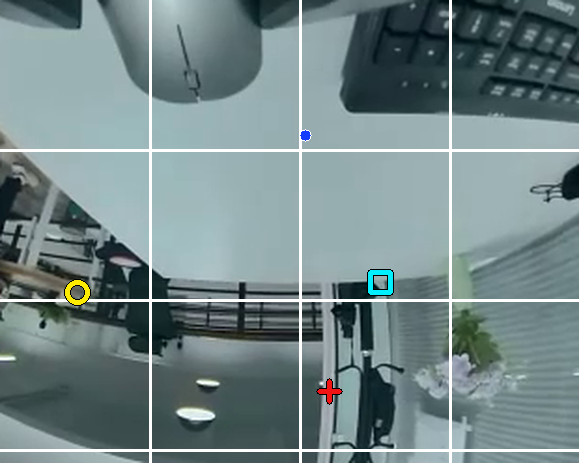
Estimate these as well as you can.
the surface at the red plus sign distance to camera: 224 centimeters
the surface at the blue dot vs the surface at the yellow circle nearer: the surface at the blue dot
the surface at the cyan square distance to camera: 162 centimeters
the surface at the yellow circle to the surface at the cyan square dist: 213 centimeters
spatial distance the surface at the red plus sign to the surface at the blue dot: 242 centimeters
